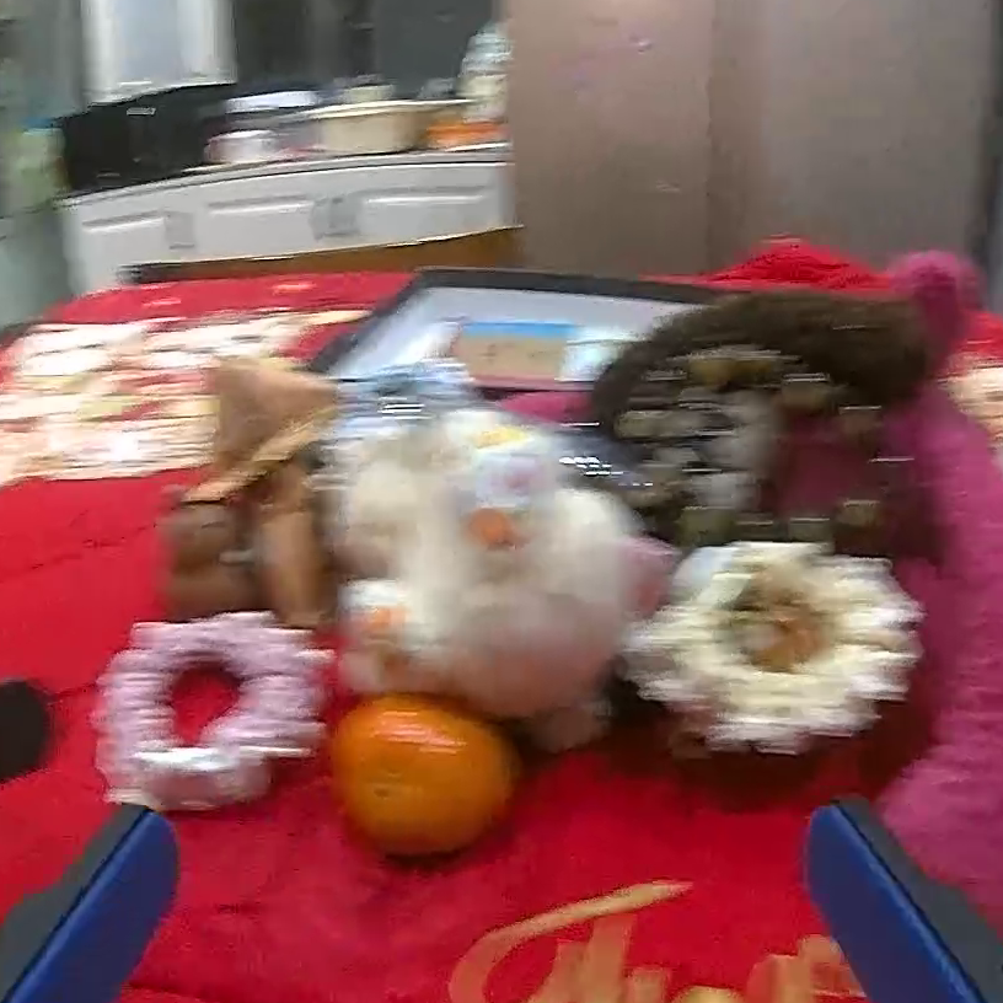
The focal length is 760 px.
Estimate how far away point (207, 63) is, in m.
1.80
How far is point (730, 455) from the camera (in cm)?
20.9
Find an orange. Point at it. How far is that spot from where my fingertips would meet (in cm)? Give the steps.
Where the fingertips would meet: at (499, 794), depth ≈ 12.9 cm
Orange: at (423, 774), depth ≈ 15.5 cm
Forward = object depth - fingertip depth = 15.5 - 12.9 = 2.6 cm
Right of the fingertips ≈ -1.6 cm
Down from the fingertips ≈ 0.3 cm
Distance = √(forward² + right² + down²) = √(2.6² + (-1.6)² + 0.3²) = 3.1 cm
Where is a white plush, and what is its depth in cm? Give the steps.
Position in the image: (511, 625)
Edges: (446, 696), (523, 425)
Apparent span = √((523 - 446)² + (696 - 425)²) = 282 px
Actual span ≈ 5.9 cm
Depth = focal length · actual span / apparent span = 760 · 5.9 / 282 = 15.9 cm
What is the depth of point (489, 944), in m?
0.15
